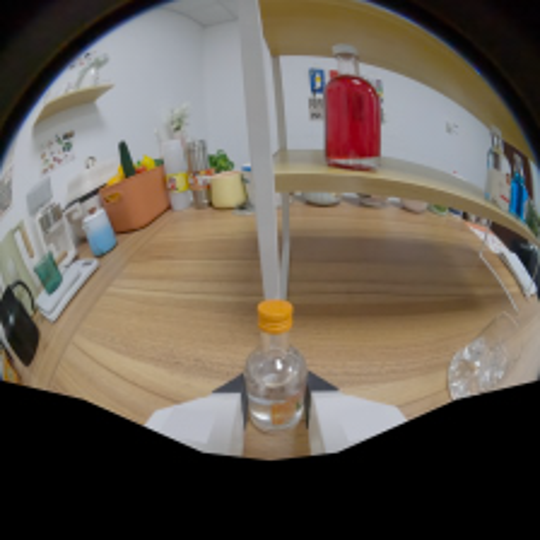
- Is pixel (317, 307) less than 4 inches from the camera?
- No
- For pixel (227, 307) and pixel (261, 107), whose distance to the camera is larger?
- Pixel (227, 307).
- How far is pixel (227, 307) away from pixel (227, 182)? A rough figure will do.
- Roughly 14 inches.
